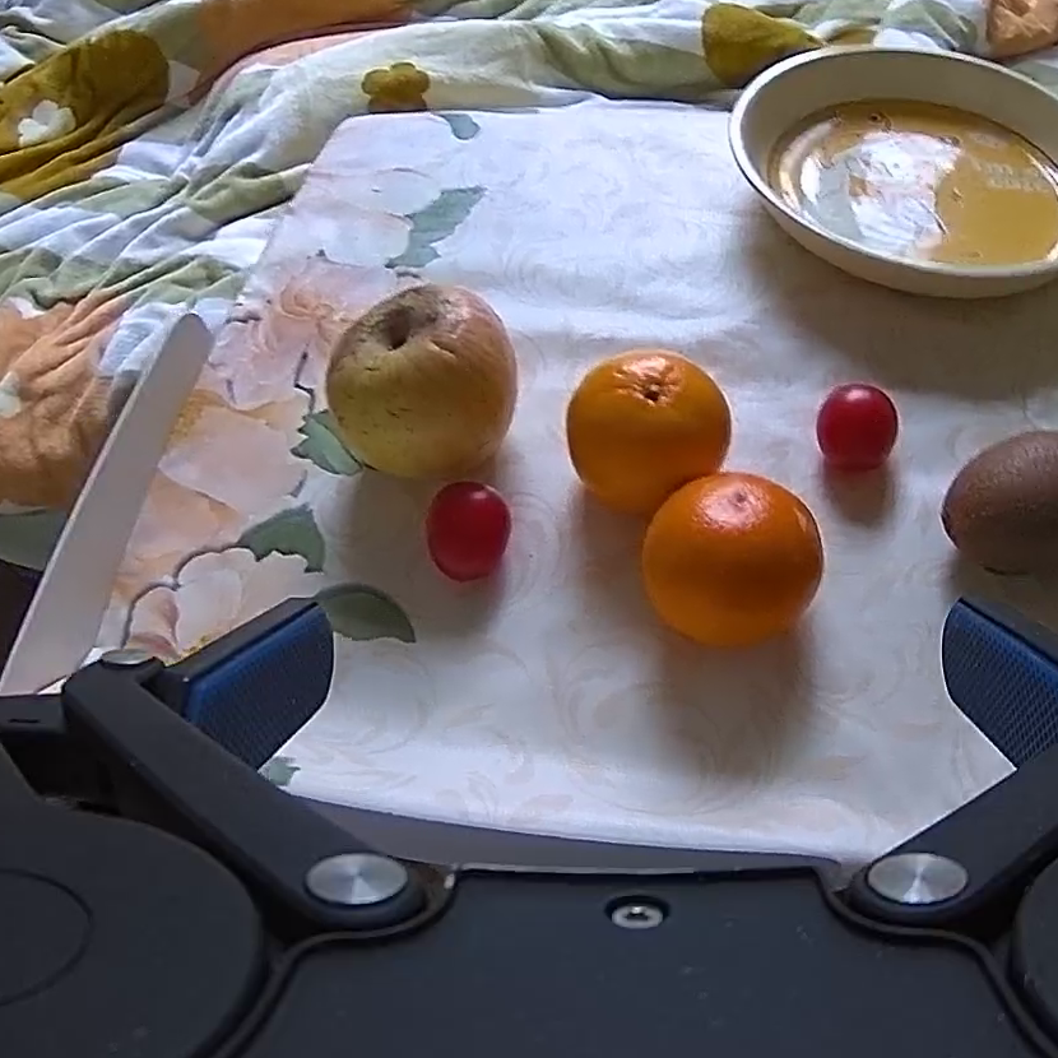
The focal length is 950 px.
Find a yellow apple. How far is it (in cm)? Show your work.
Position in the image: (421, 377)
Edge pixels: (421, 284), (421, 482)
Span in the image = 482 - 284 = 198 px
Physical span: about 7.2 cm
Depth = focal length * physical span / span in the image = 950 * 7.2 / 198 = 34.5 cm
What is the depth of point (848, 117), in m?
0.50
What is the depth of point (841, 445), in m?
0.34
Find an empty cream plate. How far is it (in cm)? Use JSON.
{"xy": [927, 167], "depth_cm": 46.9}
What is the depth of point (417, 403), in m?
0.32
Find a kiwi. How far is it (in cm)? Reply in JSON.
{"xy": [1030, 500], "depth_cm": 29.6}
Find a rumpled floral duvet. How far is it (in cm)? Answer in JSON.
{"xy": [152, 112], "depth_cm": 92.9}
